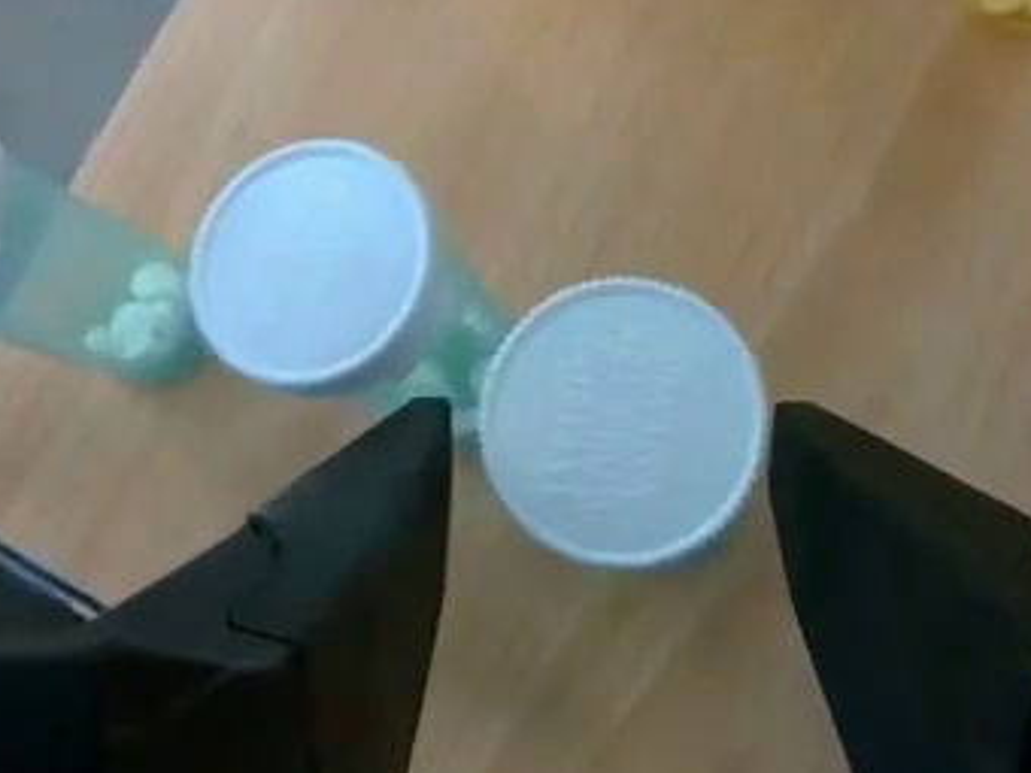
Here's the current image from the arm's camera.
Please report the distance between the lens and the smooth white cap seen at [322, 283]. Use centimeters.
9.7
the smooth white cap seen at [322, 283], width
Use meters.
0.026
